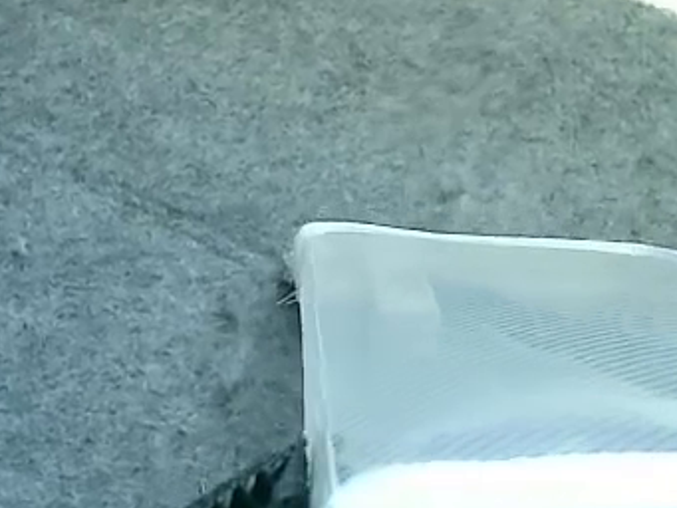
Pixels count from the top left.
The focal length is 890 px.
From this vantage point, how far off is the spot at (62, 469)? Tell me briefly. Around 269 millimeters.
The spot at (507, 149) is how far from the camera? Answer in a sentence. I'd estimate 321 millimeters.
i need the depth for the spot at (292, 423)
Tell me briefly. Maybe 279 millimeters.
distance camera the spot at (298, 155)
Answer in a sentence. That's 317 millimeters.
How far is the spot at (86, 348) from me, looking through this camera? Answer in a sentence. It's about 285 millimeters away.
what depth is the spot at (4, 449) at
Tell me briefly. Looks like 271 millimeters.
